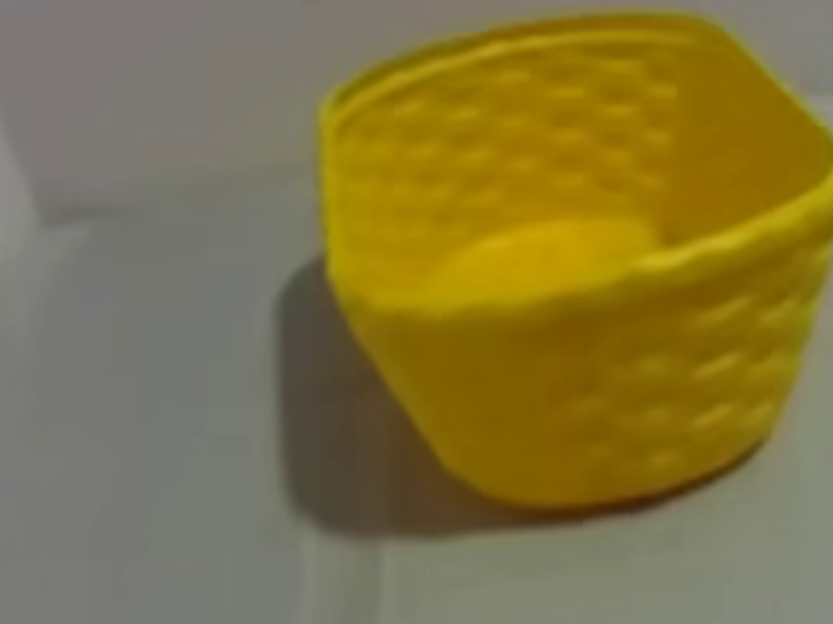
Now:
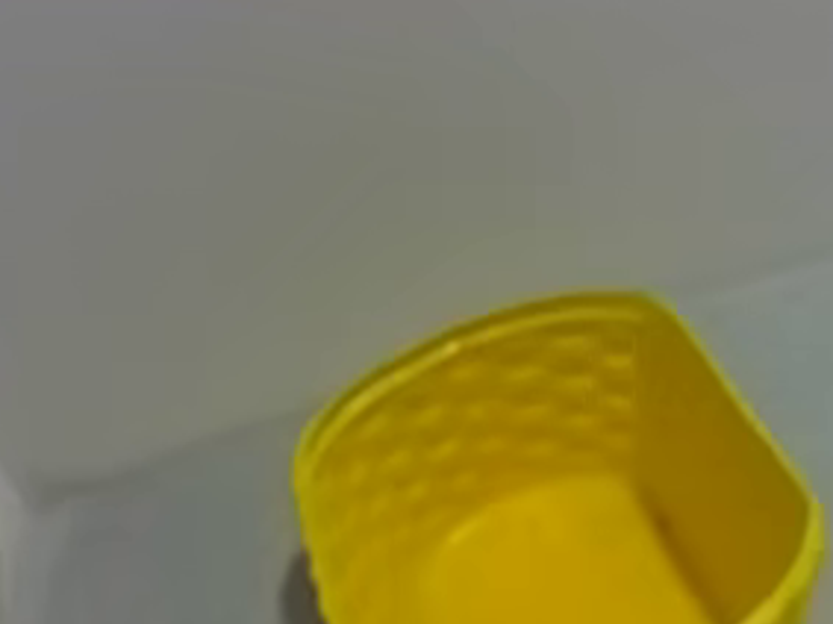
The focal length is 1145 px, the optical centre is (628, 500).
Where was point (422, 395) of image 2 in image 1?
[461, 92]
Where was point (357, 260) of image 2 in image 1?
[418, 7]
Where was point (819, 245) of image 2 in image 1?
out of view
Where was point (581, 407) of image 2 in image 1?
[617, 140]
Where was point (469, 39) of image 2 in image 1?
out of view
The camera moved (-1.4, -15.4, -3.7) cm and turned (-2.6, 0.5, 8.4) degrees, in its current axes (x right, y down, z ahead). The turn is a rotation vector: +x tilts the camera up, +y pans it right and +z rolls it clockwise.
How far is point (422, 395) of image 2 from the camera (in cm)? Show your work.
In image 1: (461, 92)
Lens distortion: too large to triangulate
Depth by eye ≈ 54.6 cm
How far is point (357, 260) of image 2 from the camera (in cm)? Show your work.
In image 1: (418, 7)
Lens distortion: too large to triangulate
Depth by eye ≈ 63.3 cm
